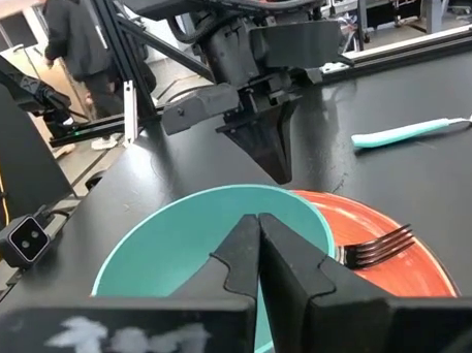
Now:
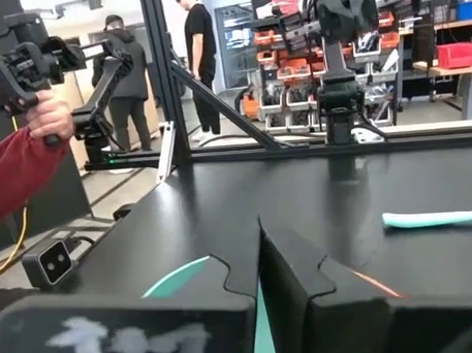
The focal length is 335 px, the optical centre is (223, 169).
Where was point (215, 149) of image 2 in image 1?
[180, 102]
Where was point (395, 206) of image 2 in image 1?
[363, 128]
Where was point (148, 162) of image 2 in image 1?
[114, 128]
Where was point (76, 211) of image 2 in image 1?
[57, 193]
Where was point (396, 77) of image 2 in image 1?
[358, 5]
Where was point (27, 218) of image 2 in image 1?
[7, 209]
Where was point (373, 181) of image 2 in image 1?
[341, 107]
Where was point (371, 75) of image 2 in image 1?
[333, 6]
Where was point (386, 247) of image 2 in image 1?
[358, 168]
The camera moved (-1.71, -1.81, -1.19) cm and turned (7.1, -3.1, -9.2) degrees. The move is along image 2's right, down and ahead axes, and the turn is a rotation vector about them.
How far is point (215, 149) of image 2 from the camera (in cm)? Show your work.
Same point in image 1: (180, 102)
Lens distortion: small
Without the rotation = (180, 102) rotated by (-7.1, 3.1, 9.2) degrees = (207, 140)
Shift in y = 140 − 149 = -9 px, too small to triangulate
Estimated depth ≈ 80.3 cm
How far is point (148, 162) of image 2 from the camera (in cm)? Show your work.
Same point in image 1: (114, 128)
Lens distortion: small
Without the rotation = (114, 128) rotated by (-7.1, 3.1, 9.2) degrees = (139, 155)
Shift in x = 139 − 148 = -9 px, too small to triangulate
Estimated depth ≈ 81.8 cm
